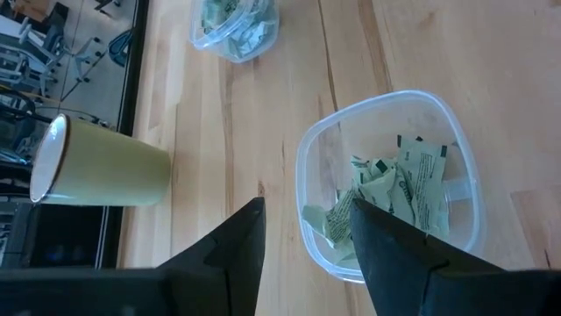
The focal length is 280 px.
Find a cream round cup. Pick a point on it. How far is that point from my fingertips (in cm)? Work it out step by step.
Where the fingertips would meet: at (309, 210), depth ~ 11.0 cm
Cream round cup: at (100, 164), depth ~ 29.2 cm
Forward = object depth - fingertip depth = 29.2 - 11.0 = 18.2 cm
Right of the fingertips ~ -20.0 cm
Down from the fingertips ~ -1.5 cm
Distance = sqrt(forward**2 + right**2 + down**2) = sqrt(18.2**2 + (-20.0)**2 + (-1.5)**2) = 27.1 cm
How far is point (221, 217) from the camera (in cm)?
28.1
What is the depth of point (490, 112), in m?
0.16
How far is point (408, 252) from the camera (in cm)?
6.6
